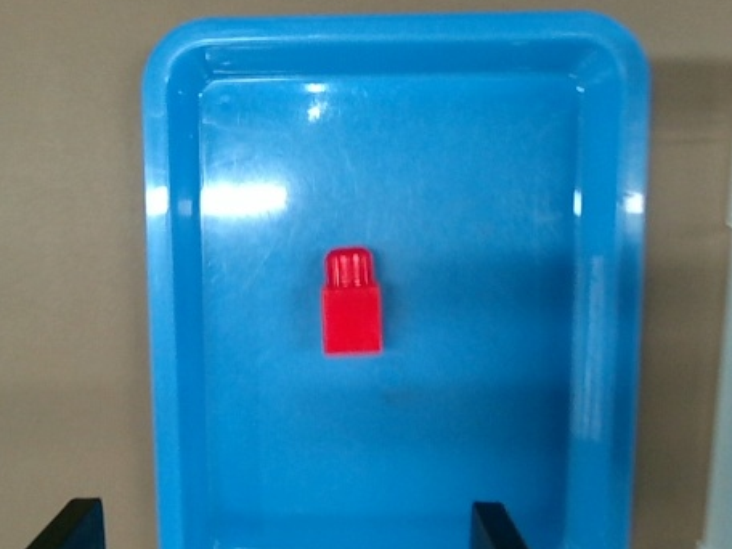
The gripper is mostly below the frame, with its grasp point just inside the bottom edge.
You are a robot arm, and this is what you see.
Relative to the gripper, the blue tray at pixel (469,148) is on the right.
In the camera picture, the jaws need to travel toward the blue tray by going up.
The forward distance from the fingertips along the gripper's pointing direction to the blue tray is 0.199m.
